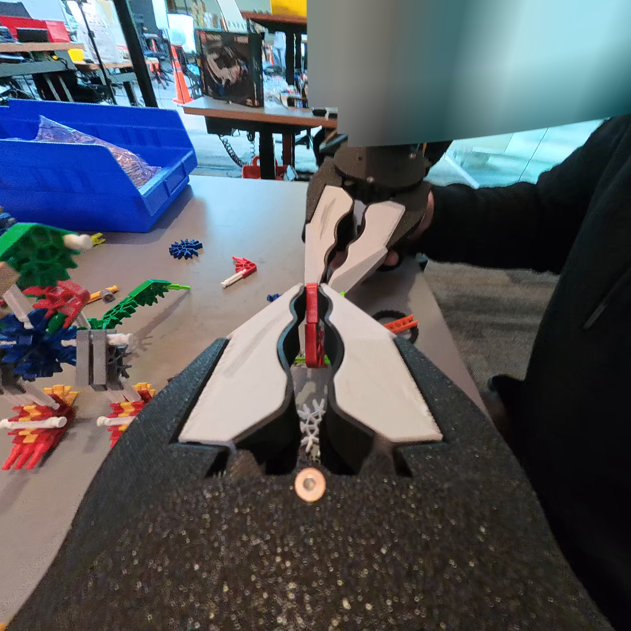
further back: the spot at pixel (317, 202) or the spot at pixel (370, 361) = The spot at pixel (317, 202).
measured depth of the spot at pixel (148, 363) = 21.1 cm.
farther from camera (the spot at pixel (27, 468) vs the spot at pixel (524, 560)) = The spot at pixel (27, 468).
lens-to-spot at pixel (220, 461) distance = 6.0 cm.
direct distance the spot at pixel (86, 31)–the spot at pixel (148, 363) = 318.7 cm.
measured depth of the spot at pixel (86, 31) = 196.6 cm.
